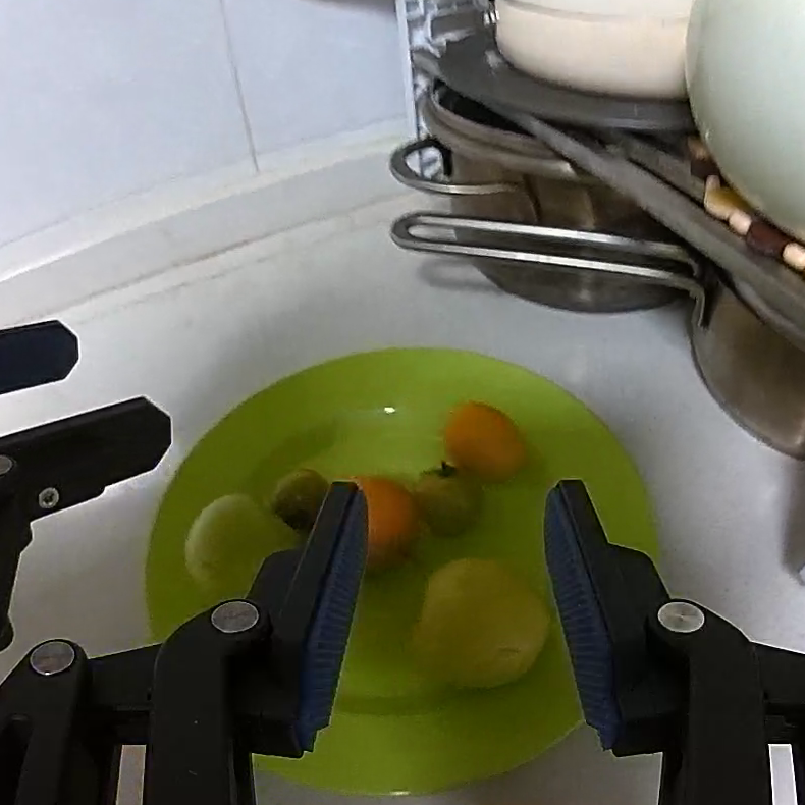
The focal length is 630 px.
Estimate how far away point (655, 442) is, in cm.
30.1
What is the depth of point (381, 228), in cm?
46.2
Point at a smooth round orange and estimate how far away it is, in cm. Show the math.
Location: (483, 439)
Opposite edges: (445, 424), (526, 460)
Size in pixels = √((526 - 445)² + (460 - 424)²) = 89 px
True size ≈ 3.9 cm
Depth = focal length · true size / size in pixels = 630 · 3.9 / 89 = 27.6 cm
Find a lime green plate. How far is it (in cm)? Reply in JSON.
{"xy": [346, 417], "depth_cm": 31.3}
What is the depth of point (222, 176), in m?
0.44
